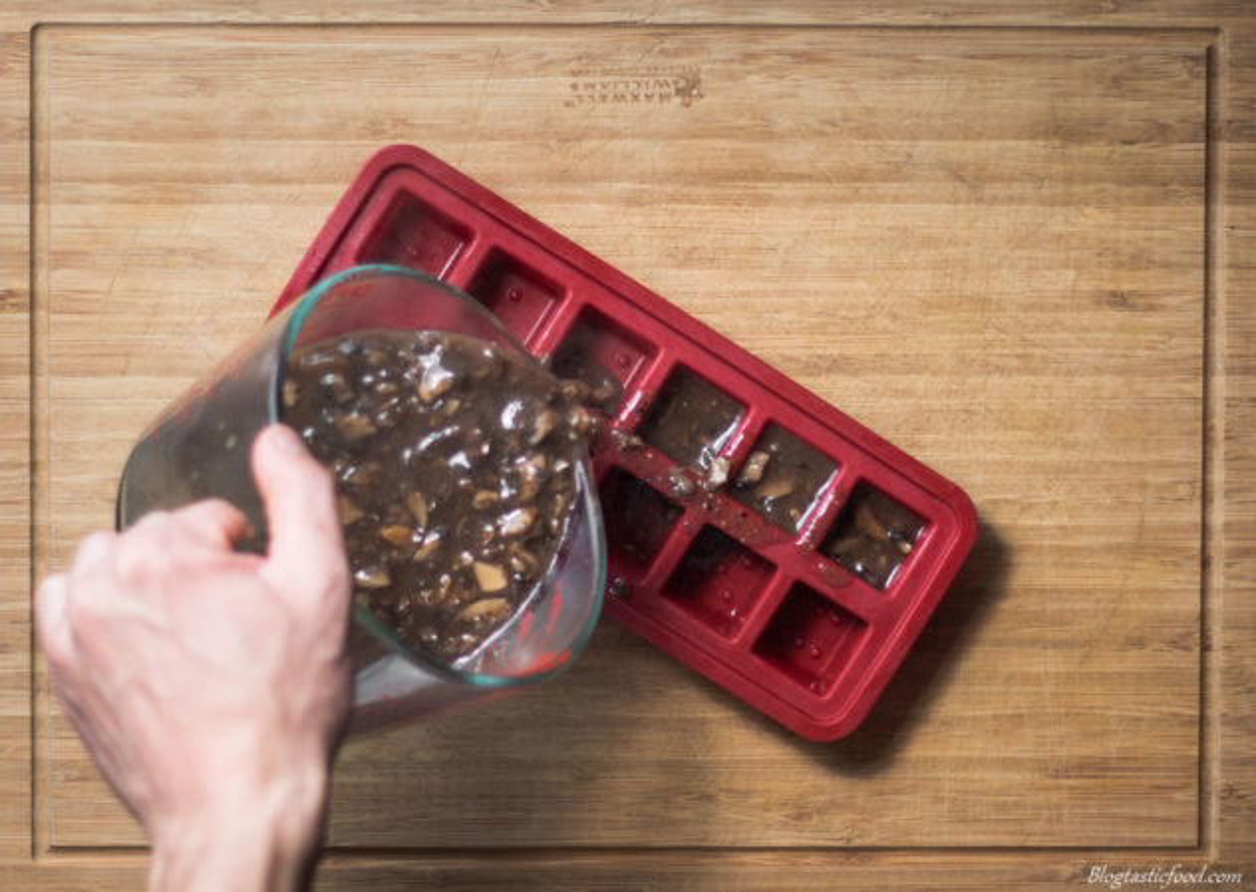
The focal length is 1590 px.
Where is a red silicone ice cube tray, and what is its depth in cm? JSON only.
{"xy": [692, 455], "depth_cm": 50.4}
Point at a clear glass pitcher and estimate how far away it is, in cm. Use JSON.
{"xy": [225, 471], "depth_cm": 40.6}
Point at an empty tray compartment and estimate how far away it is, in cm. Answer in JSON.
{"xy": [718, 581], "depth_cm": 51.4}
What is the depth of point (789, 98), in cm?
52.1
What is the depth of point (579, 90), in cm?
51.8
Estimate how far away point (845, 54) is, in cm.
52.2
